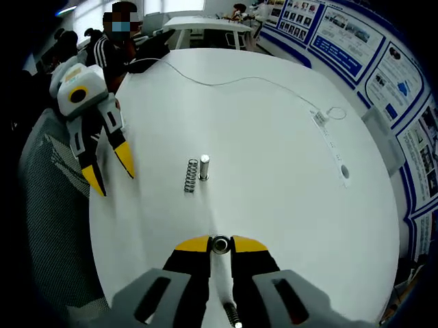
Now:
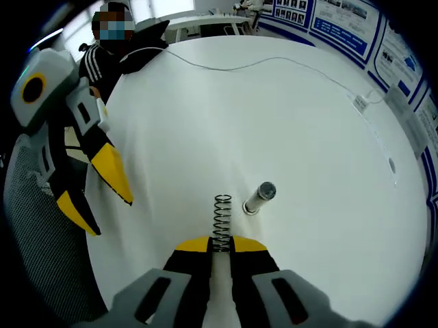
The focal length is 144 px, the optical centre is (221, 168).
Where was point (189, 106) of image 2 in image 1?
[176, 111]
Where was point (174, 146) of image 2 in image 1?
[163, 137]
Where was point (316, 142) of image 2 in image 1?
[262, 144]
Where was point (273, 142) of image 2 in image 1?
[227, 141]
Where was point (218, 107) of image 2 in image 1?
[196, 114]
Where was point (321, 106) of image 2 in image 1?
[277, 119]
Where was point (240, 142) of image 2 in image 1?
[205, 139]
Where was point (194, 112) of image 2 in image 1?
[179, 116]
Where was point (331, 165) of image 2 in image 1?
[271, 160]
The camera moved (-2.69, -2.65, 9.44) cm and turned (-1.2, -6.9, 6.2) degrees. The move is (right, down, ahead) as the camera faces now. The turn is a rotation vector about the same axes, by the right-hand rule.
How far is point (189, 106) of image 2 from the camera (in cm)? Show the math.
Same point in image 1: (176, 111)
Lens distortion: too large to triangulate
Estimated depth ≈ 19.9 cm
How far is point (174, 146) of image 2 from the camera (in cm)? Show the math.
Same point in image 1: (163, 137)
Lens distortion: too large to triangulate
Estimated depth ≈ 16.8 cm
